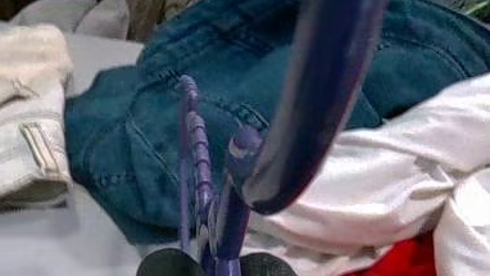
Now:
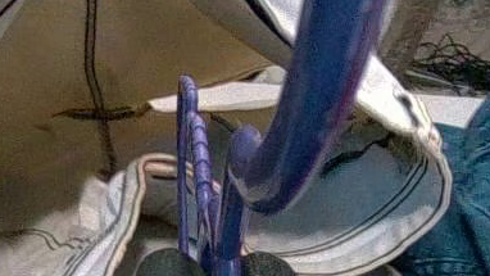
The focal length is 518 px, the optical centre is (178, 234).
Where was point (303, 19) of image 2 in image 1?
on the gripper
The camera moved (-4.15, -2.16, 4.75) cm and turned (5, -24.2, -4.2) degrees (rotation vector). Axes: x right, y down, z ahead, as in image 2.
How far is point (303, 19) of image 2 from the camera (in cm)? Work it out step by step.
Same point in image 1: it moves with the camera, so can't triangulate
Estimated depth ≈ 4.5 cm
